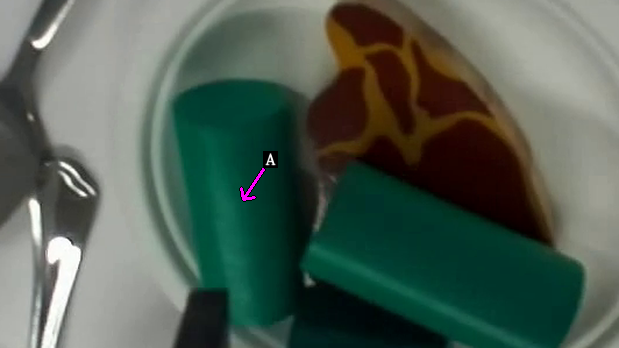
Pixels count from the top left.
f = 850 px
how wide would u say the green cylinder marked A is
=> 32 mm
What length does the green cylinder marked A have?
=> 66 mm
